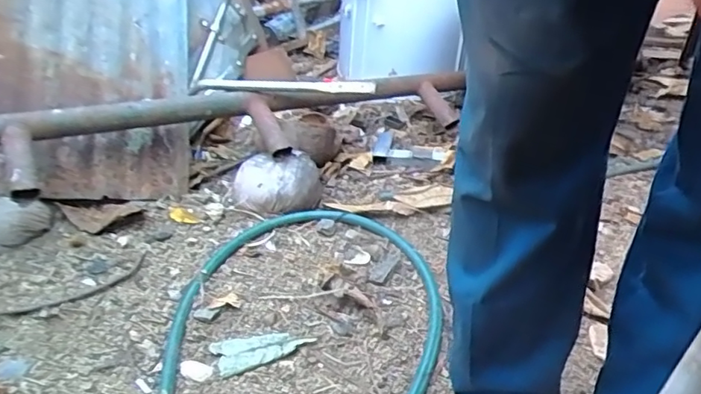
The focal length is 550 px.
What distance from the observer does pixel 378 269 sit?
3.334 ft

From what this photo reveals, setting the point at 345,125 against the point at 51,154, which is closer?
the point at 51,154

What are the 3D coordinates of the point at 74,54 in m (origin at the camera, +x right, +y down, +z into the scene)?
(-0.745, -0.383, 1.476)

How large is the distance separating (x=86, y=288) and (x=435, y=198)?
2.386ft

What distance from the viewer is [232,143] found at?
1555 mm

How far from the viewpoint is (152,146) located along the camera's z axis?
135.9cm

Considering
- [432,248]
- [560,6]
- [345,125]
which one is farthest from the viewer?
[345,125]

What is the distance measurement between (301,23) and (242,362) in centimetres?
167.0

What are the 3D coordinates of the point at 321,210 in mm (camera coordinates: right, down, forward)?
(-63, 28, 1175)

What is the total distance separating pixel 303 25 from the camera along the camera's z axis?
2.222 metres

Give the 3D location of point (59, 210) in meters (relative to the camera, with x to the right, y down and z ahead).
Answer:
(-0.686, 0.033, 1.290)

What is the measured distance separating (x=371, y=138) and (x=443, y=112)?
22.0cm

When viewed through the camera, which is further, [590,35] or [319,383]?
[319,383]

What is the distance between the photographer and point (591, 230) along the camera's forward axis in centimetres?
60.3

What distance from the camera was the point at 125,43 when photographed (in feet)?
4.671

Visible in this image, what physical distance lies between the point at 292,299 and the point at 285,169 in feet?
1.097

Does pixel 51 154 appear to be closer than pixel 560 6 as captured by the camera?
No

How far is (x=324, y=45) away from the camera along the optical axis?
214.1cm

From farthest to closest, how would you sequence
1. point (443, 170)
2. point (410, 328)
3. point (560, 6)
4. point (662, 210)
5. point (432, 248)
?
1. point (443, 170)
2. point (432, 248)
3. point (410, 328)
4. point (662, 210)
5. point (560, 6)

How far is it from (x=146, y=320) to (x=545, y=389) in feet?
2.136

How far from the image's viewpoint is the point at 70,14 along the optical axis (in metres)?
1.453

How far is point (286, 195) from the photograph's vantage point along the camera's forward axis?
1.153 metres

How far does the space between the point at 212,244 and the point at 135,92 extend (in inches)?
21.68
